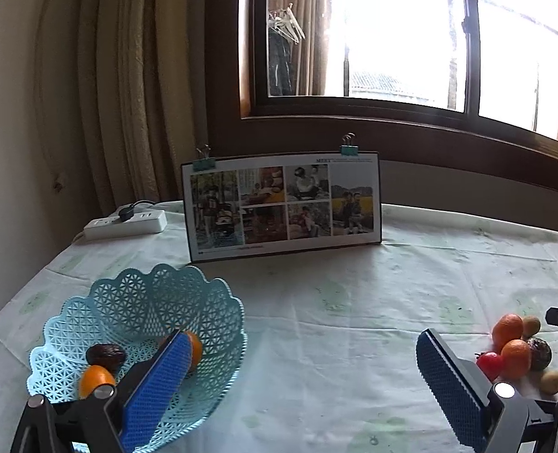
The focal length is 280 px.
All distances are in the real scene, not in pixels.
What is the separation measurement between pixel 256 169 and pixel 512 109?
0.934 meters

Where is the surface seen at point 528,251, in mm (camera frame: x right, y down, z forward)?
(466, 33, 372)

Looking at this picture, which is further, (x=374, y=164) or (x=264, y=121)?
(x=264, y=121)

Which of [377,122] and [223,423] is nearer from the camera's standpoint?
[223,423]

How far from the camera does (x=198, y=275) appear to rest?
0.277 m

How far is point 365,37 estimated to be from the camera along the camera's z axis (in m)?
0.790

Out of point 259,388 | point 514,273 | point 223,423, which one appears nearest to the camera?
point 223,423

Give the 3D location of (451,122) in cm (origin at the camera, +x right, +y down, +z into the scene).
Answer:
(53.6, -34.8, 73.1)

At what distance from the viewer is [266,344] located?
0.843ft

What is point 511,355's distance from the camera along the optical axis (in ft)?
0.558

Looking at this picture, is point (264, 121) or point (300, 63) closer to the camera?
point (264, 121)

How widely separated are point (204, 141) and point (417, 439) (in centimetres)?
88.8

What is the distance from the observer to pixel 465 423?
0.053 metres

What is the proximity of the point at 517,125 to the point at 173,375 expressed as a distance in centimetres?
112.6

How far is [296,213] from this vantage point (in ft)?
1.330

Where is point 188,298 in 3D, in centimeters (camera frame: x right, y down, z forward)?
(-9.6, 7.4, 27.8)

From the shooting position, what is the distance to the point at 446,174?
2.269 feet

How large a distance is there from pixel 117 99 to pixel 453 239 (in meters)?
0.914

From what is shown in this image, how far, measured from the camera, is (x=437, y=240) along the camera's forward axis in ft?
1.377

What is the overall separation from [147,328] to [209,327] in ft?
0.265

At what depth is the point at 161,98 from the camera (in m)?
0.716

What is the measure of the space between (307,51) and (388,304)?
907mm

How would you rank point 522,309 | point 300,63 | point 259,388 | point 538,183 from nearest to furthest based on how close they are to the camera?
point 259,388, point 522,309, point 538,183, point 300,63
